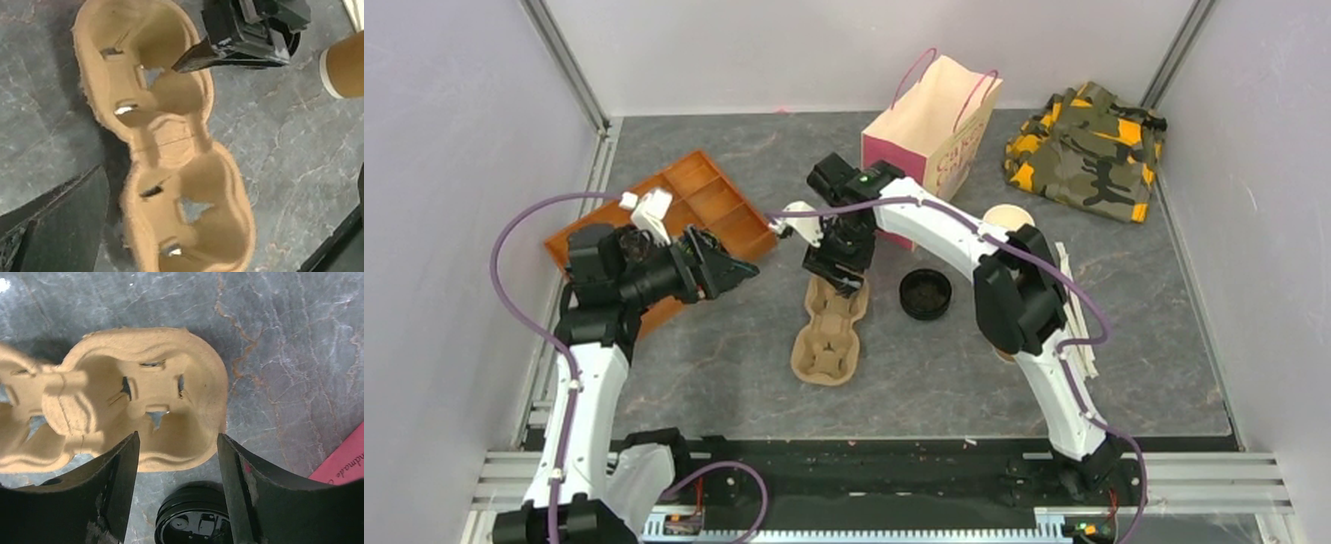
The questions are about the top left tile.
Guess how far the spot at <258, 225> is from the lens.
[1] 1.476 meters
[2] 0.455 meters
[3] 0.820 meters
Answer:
2
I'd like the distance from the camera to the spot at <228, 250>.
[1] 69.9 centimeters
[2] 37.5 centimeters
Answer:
2
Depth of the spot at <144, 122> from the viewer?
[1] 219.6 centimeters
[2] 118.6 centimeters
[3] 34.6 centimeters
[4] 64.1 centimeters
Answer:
3
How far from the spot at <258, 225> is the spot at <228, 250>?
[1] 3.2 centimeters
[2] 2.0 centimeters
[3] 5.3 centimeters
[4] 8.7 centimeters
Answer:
4
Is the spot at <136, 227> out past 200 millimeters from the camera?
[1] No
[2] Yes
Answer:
2
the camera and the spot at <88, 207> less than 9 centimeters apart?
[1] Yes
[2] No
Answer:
2
